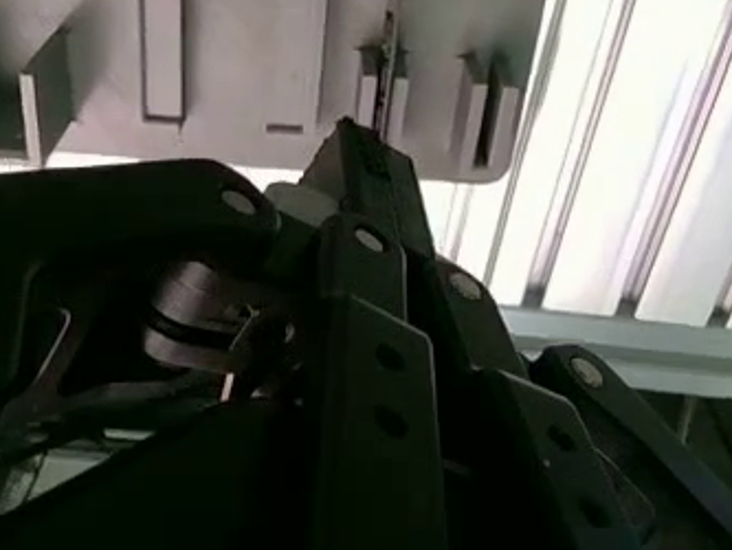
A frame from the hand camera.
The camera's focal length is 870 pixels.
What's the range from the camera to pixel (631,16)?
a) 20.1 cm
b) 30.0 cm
b) 30.0 cm
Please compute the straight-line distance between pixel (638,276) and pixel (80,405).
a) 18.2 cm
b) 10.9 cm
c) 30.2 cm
c) 30.2 cm
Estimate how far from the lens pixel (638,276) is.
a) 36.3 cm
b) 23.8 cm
a) 36.3 cm
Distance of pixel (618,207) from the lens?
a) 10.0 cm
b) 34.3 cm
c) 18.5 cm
b) 34.3 cm
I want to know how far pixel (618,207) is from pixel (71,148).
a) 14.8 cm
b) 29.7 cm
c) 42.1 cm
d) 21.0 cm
d) 21.0 cm
